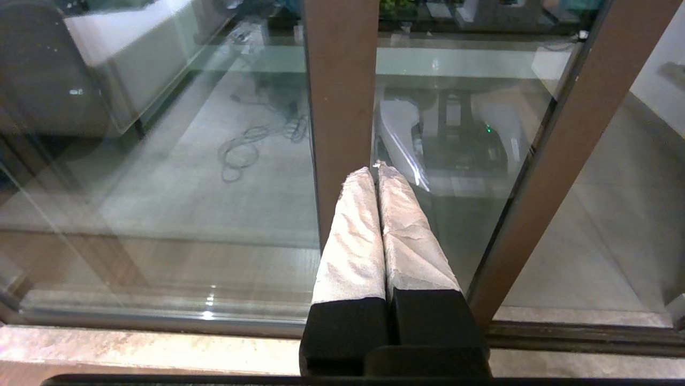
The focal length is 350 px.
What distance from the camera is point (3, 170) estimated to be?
0.573 m

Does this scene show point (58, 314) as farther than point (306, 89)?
Yes

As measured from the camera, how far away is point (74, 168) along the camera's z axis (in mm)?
572

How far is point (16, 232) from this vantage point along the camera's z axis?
0.701 m

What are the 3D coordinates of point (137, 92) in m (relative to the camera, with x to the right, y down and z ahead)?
(-0.278, -0.141, 0.467)

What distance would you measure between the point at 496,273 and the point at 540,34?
0.574 metres

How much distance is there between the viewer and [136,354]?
894 millimetres

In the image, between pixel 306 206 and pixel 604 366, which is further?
pixel 604 366

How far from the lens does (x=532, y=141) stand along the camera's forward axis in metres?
0.537

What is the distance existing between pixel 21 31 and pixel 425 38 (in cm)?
48.2

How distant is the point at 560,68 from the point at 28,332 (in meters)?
1.308

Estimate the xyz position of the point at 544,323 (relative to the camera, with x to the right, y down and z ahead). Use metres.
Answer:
(0.627, 0.392, 1.067)

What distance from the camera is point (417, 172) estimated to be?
574mm

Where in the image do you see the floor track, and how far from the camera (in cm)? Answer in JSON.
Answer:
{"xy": [562, 335], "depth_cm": 107.0}

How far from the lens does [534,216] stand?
26.30 inches

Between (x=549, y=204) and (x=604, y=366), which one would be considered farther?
(x=604, y=366)

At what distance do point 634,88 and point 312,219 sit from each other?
529 mm

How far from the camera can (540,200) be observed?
634 millimetres
